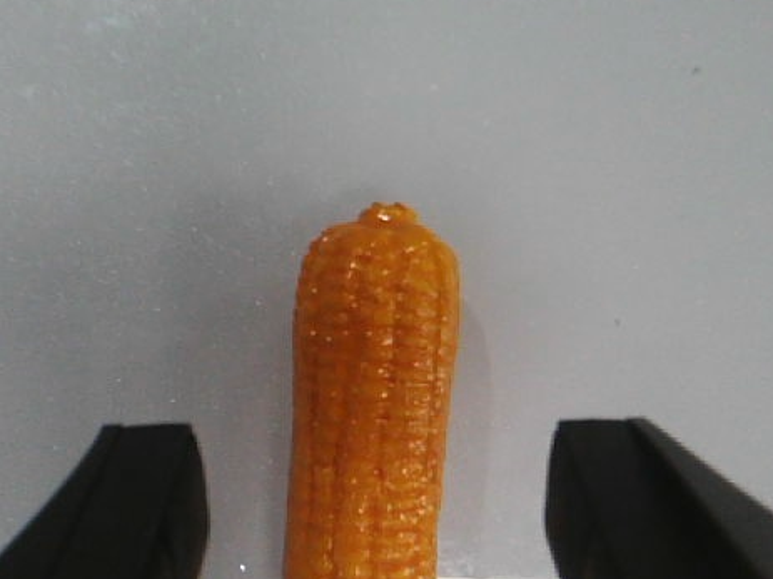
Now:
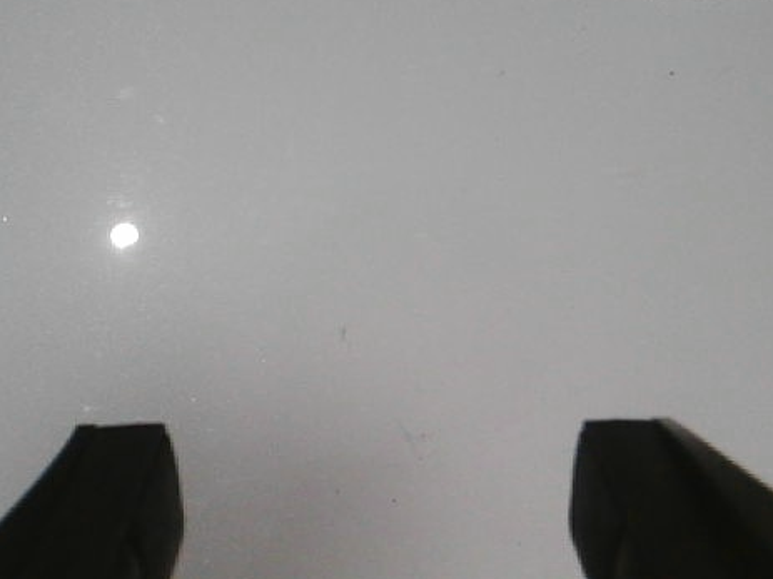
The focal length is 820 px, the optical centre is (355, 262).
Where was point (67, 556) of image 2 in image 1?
on the gripper
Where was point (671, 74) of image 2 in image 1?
out of view
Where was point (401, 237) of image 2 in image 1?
[500, 419]
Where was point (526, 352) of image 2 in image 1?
out of view
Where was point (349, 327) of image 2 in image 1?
out of view
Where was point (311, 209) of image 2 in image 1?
hidden
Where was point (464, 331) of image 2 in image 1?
out of view
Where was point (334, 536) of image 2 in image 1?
out of view
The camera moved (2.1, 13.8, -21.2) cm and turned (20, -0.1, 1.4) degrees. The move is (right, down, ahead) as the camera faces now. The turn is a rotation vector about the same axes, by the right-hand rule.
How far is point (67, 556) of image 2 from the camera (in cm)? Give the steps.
Same point in image 1: it moves with the camera, so can't triangulate
Depth by eye ≈ 8.4 cm
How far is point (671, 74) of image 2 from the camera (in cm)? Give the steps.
Same point in image 1: out of view, so can't triangulate
Depth by eye ≈ 47.8 cm
